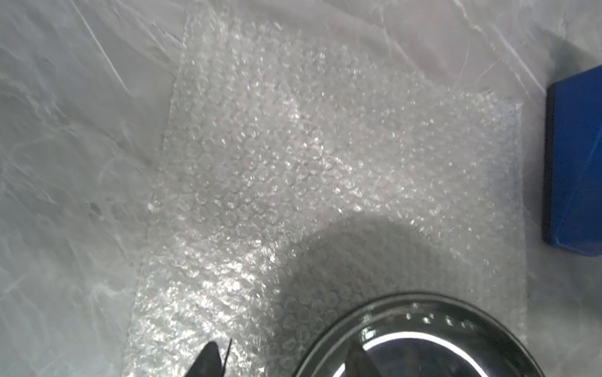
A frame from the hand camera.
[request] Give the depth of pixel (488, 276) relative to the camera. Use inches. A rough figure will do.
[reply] 10
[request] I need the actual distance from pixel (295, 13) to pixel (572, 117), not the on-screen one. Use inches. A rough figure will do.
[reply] 10
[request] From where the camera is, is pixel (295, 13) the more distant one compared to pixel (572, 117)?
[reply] no
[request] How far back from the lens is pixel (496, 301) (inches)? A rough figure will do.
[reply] 10
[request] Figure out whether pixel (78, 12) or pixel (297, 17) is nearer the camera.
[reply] pixel (78, 12)
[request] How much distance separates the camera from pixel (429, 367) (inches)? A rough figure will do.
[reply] 7
